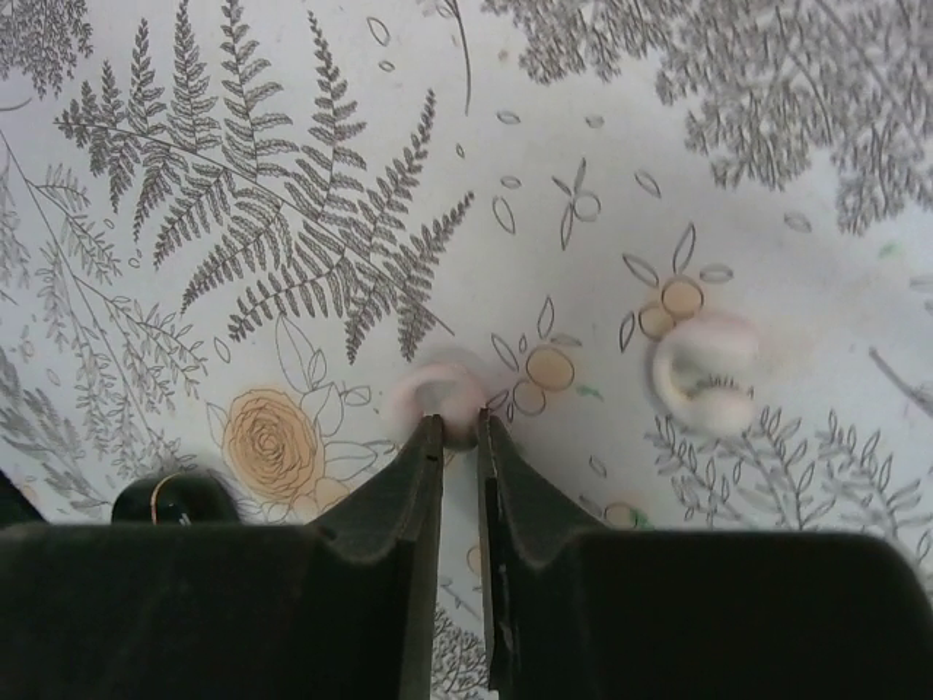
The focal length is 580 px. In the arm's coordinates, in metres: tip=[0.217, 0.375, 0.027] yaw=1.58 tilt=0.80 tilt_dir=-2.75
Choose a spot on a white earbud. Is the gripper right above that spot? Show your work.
White earbud: pixel (717, 343)
Going straight down, the gripper lands at: (470, 423)
Offset right in the picture ~ 0.060 m
Offset up in the picture ~ 0.024 m
Picture right, in the arm's axes = (cos(yaw), sin(yaw)) = (cos(1.58), sin(1.58)) = (-0.009, 1.000)
Picture up, in the arm's axes = (-sin(yaw), cos(yaw)) = (-1.000, -0.009)
Move = offset right * picture right + offset up * picture up = 0.060 * (-0.009, 1.000) + 0.024 * (-1.000, -0.009) = (-0.025, 0.060) m
Goal = tip + move = (0.217, 0.375) + (-0.025, 0.060) = (0.192, 0.435) m
Distance to move = sqrt((-0.025)**2 + 0.060**2) = 0.065 m
Lined up (within 0.02 m)? 0.065 >= 0.02, so no
